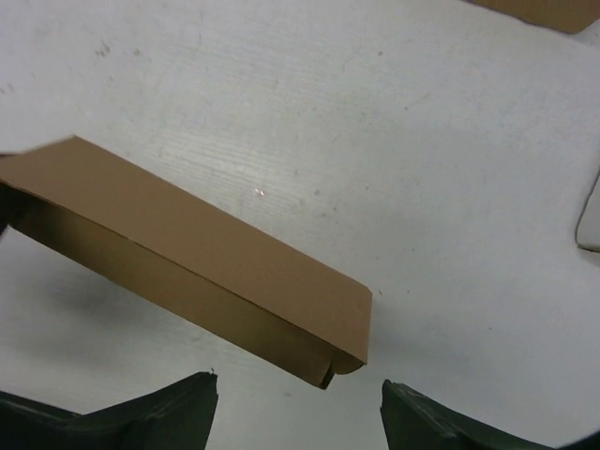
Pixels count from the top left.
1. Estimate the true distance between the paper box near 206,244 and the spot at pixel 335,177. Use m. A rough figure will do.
Approx. 0.13 metres
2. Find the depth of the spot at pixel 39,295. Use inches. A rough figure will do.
Approx. 11 inches
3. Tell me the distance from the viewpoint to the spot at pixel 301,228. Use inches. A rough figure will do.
Approx. 11 inches
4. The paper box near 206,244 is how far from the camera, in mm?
Approx. 171 millimetres
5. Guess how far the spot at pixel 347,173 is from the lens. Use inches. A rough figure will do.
Approx. 11 inches
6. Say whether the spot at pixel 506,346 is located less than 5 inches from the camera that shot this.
No
